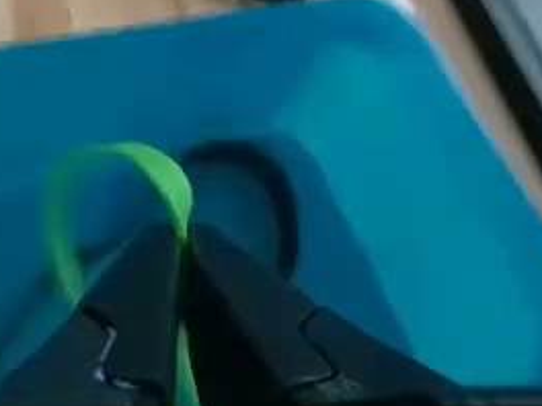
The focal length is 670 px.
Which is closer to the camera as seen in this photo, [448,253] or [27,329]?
[27,329]

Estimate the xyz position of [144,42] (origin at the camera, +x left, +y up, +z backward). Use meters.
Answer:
(0.035, 0.045, -0.183)

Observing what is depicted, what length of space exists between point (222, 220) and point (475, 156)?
82 mm

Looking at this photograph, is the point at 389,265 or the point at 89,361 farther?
the point at 389,265

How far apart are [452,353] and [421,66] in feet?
0.299

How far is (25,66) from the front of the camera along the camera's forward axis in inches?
6.61

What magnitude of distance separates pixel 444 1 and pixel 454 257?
0.523 feet

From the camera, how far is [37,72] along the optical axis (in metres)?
0.173

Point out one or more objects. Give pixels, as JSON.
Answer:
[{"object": "green rubber band", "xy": [101, 189]}]

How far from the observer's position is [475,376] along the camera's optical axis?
0.225 metres

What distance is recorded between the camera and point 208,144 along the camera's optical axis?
0.240 metres

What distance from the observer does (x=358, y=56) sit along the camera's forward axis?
232mm

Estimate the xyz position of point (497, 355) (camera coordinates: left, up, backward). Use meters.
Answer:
(-0.064, -0.044, -0.217)

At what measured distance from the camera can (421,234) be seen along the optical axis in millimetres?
234

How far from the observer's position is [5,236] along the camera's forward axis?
8.09 inches

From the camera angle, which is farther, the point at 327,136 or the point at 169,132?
the point at 327,136

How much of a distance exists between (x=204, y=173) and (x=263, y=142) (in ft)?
0.089

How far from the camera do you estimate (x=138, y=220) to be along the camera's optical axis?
0.736ft
